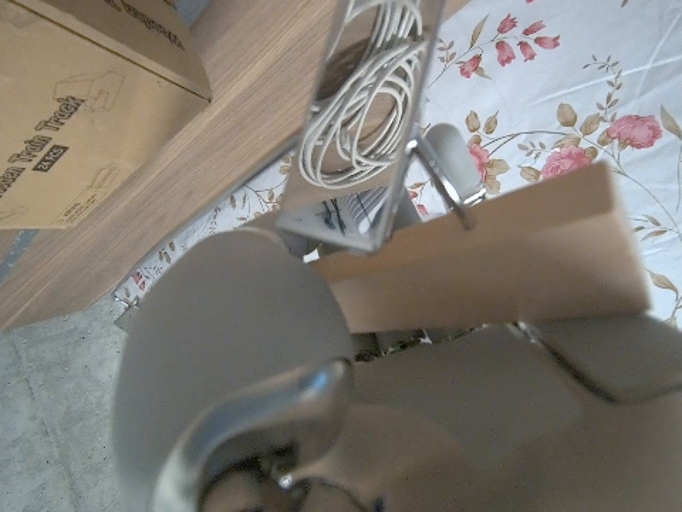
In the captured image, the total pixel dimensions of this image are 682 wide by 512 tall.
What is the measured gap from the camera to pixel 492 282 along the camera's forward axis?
7.5 cm

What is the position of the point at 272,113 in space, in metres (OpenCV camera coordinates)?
(-0.091, -0.171, 0.416)

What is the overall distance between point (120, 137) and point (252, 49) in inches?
5.82

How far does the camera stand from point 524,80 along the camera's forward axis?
381 millimetres

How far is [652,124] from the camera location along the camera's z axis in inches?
13.19

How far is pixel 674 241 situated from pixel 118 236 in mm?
759

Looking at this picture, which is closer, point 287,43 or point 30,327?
point 287,43

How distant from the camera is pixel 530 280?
2.78 inches

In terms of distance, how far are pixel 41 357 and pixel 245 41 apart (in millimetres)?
863

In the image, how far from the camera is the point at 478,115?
40.6 cm

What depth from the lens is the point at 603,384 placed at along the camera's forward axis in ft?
0.173

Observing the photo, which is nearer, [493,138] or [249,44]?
[249,44]

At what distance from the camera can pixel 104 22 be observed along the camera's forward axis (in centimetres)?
16.5

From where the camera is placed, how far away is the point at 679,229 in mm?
334

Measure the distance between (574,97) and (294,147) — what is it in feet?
1.257

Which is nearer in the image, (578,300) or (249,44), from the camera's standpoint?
(578,300)

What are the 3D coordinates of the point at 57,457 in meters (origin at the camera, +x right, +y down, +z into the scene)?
(-0.638, 0.416, 0.694)
